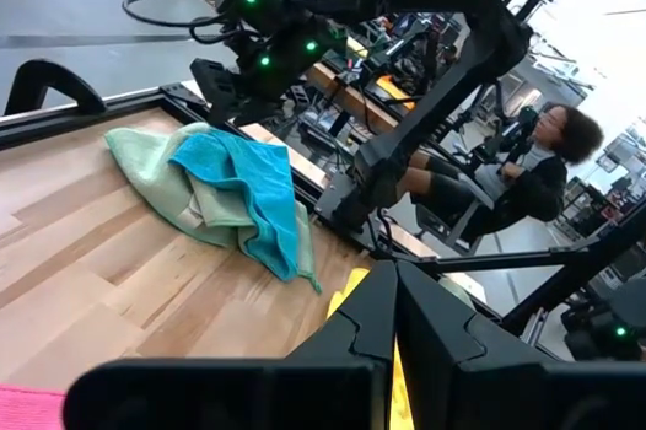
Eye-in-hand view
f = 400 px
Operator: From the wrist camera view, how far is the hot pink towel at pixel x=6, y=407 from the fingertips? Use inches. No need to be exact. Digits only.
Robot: 12
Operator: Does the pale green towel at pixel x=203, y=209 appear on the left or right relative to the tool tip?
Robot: left
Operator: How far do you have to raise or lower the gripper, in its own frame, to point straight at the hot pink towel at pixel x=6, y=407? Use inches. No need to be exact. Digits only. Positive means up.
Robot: -6
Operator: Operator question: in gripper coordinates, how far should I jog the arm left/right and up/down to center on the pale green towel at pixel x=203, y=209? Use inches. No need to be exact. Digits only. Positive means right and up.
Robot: -8, -4
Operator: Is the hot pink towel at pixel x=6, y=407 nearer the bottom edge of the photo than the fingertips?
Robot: yes
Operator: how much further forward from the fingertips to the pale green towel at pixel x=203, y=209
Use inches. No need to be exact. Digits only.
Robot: 13
